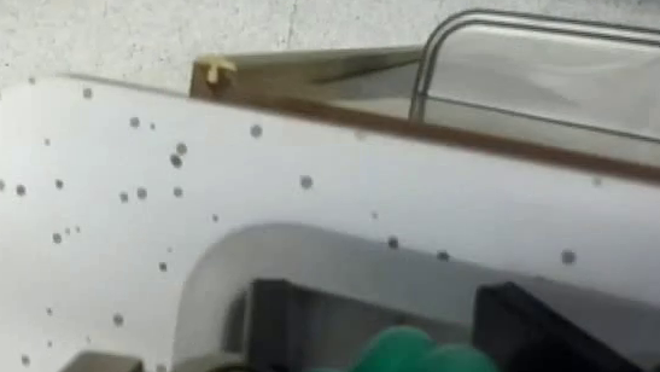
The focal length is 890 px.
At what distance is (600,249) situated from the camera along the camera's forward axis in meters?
0.196

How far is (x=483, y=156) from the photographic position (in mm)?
200

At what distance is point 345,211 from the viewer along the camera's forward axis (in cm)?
21.4

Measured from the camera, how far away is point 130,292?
240 millimetres

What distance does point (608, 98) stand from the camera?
0.311 meters

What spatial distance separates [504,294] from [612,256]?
35mm

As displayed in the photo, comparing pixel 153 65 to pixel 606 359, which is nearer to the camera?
pixel 606 359

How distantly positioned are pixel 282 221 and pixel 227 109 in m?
0.031

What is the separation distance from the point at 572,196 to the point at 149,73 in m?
0.763

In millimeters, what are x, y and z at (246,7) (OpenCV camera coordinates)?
(-82, -173, 868)

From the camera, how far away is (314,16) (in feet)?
2.782

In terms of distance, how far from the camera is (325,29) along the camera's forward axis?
0.847m

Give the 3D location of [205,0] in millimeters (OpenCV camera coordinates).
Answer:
(-124, -183, 880)

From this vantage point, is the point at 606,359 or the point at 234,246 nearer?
the point at 606,359

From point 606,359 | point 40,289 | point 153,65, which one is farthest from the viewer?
point 153,65

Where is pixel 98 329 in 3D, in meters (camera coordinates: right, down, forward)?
(-0.066, 0.041, 0.245)

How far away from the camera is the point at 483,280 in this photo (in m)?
0.203

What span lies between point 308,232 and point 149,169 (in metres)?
0.047

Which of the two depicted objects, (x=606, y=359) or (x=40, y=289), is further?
(x=40, y=289)

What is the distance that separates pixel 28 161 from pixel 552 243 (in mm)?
141

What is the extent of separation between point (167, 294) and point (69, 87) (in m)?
0.061

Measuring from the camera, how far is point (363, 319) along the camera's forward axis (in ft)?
0.719

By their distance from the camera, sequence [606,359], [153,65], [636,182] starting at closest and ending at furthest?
1. [606,359]
2. [636,182]
3. [153,65]
